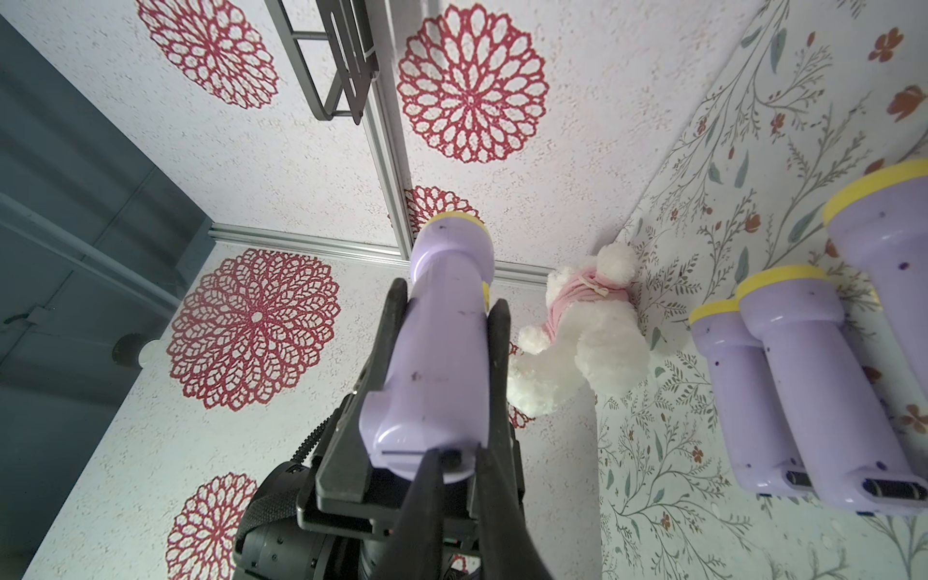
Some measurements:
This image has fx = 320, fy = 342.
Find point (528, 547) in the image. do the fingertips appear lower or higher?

higher

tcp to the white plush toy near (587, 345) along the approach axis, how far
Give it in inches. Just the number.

9.0

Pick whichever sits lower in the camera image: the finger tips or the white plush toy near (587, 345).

the finger tips

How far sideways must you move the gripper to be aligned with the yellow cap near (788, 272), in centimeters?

right: 20.1

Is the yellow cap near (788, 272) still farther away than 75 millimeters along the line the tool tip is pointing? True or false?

true

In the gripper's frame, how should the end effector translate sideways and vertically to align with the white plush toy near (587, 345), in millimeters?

right: 138; down: 126

